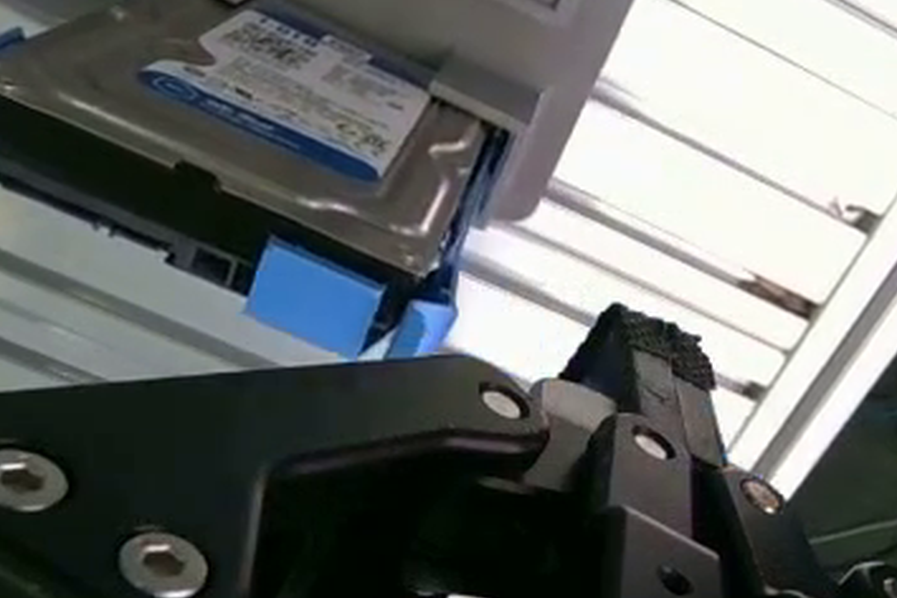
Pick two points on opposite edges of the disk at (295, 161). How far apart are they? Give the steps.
True size ~ 10.1 cm
Opposite edges: (16, 45), (452, 226)
Size in pixels = sqrt((452 - 16)**2 + (226 - 45)**2) = 472 px
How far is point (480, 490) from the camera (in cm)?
10.7
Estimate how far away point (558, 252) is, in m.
0.38
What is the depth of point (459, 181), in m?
0.27
